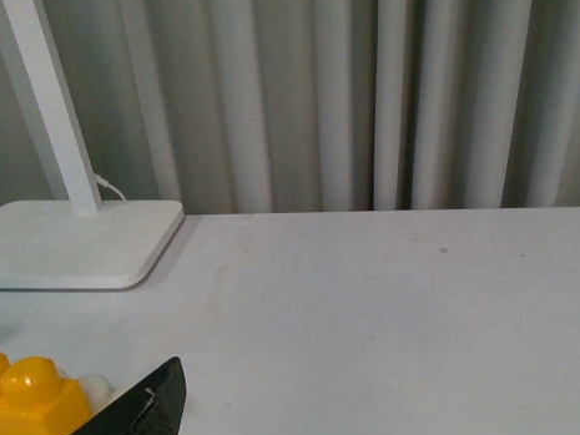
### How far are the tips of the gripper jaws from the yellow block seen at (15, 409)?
0.228 m

